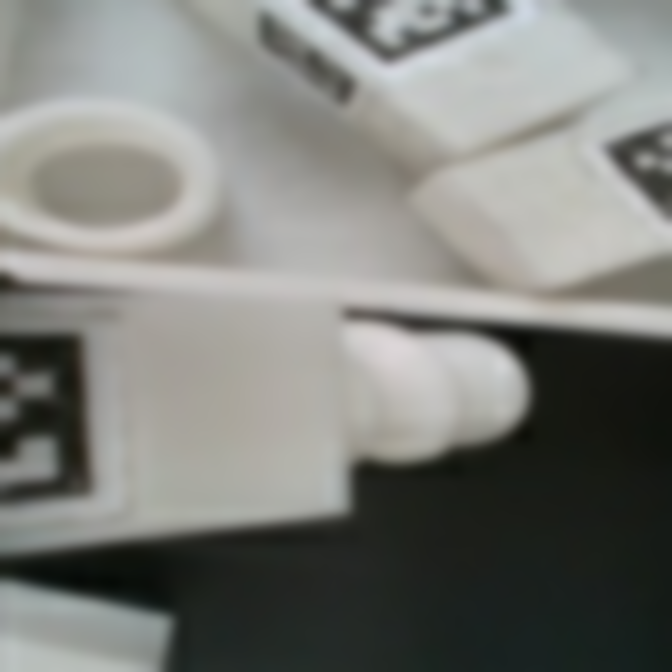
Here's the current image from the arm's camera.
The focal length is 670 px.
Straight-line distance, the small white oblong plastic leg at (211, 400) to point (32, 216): 9 cm.
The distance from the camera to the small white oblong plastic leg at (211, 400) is 8 cm.
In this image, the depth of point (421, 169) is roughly 17 cm.
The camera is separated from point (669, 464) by 19 cm.
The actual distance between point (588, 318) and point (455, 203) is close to 3 cm.
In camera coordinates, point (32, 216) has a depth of 16 cm.
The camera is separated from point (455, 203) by 16 cm.
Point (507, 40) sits 15 cm from the camera.
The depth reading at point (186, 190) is 16 cm.
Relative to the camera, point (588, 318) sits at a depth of 16 cm.
